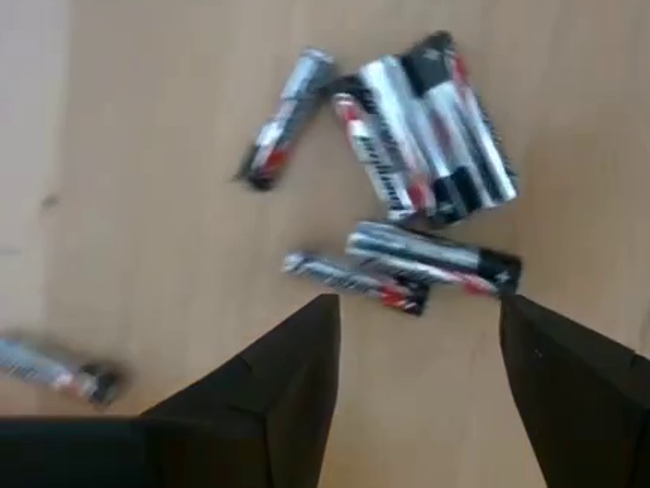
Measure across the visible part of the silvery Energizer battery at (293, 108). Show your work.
Actual size ~ 4.4 cm
Endpoints: (251, 185), (324, 53)
Size in pixels = sqrt((324 - 251)**2 + (185 - 53)**2) = 151 px
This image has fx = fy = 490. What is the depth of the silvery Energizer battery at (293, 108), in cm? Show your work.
Distance from the camera = focal length * actual size / size in pixels = 490 * 4.4 / 151 = 14.3 cm
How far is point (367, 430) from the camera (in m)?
0.158
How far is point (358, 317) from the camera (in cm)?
15.3
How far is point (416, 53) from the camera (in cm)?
13.3
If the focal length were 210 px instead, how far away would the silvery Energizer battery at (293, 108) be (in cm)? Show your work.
Distance from the camera = focal length * actual size / size in pixels = 210 * 4.4 / 151 = 6.1 cm
